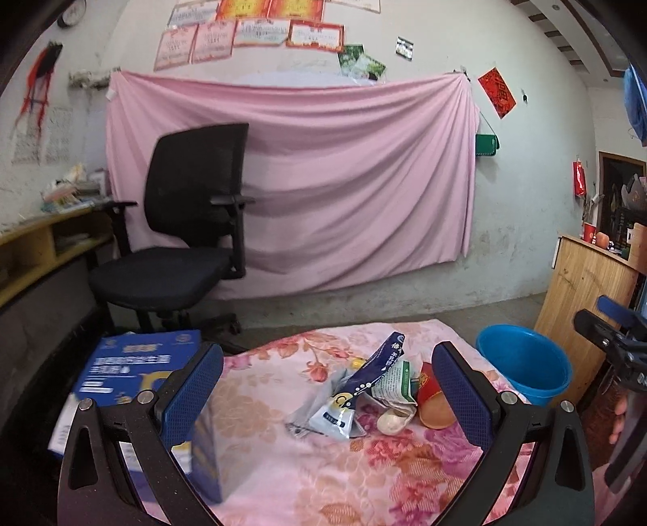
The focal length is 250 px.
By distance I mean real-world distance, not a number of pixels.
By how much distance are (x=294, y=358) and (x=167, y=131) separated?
1.069 meters

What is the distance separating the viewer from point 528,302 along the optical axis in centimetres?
163.4

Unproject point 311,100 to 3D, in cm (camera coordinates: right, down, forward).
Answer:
(-5.5, -74.5, 89.0)

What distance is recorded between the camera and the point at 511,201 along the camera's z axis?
136.2cm

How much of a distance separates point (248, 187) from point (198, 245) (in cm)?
32.2

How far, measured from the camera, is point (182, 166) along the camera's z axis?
796 millimetres

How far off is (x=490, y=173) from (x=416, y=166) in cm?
63.9

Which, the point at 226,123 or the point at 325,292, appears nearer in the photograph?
the point at 226,123

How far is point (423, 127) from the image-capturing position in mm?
1034

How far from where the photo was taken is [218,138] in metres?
0.790

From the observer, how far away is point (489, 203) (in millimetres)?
1325

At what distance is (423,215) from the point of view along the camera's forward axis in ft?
3.835

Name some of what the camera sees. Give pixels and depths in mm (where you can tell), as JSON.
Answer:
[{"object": "wooden cabinet", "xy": [586, 300]}, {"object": "black office chair", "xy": [165, 273], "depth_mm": 599}, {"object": "shelf desk", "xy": [45, 247]}, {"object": "green-printed packet", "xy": [394, 382], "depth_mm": 264}, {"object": "pale scrap", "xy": [394, 419], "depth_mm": 227}, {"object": "crumpled red paper cup", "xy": [433, 401], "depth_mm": 227}]

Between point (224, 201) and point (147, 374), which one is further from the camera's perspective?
point (224, 201)

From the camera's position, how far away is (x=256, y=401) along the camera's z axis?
25.9cm

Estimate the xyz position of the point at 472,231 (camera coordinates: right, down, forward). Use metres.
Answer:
(0.946, -0.265, 1.364)

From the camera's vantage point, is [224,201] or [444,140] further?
[444,140]

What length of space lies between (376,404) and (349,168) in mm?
1000
